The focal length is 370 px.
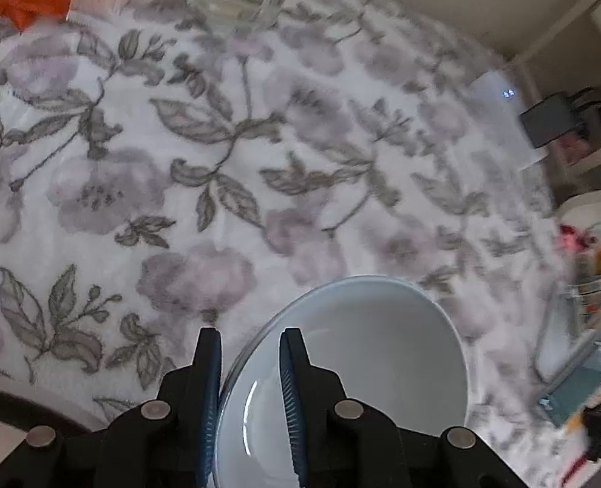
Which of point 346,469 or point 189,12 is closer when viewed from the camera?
point 346,469

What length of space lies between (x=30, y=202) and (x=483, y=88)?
44.9 cm

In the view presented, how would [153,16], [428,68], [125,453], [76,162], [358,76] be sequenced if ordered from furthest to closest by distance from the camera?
[428,68], [358,76], [153,16], [76,162], [125,453]

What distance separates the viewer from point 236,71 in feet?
0.86

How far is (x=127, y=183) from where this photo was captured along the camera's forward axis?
0.699 ft

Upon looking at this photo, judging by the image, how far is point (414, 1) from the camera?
0.40m

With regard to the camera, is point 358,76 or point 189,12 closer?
point 189,12

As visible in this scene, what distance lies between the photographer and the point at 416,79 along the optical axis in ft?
1.12

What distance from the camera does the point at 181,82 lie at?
242mm

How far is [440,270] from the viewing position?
285mm

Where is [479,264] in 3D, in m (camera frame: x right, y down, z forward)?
(0.160, 0.018, 0.306)

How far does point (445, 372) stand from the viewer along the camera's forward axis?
0.15 metres

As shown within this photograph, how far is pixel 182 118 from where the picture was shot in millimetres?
236

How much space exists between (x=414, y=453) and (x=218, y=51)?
0.944 feet

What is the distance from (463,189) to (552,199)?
18.7cm

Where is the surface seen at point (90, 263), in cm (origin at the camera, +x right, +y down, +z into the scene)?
(-12.2, 1.2, 19.4)

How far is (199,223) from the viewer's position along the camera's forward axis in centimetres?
22.4

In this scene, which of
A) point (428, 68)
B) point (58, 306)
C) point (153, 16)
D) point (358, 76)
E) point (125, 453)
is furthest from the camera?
point (428, 68)

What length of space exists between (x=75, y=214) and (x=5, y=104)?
0.11 metres

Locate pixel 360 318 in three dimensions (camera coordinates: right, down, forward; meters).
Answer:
(0.025, 0.030, 0.150)

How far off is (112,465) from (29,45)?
0.30 metres

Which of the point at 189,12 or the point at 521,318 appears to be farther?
the point at 521,318

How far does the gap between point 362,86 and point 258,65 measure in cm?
9.4
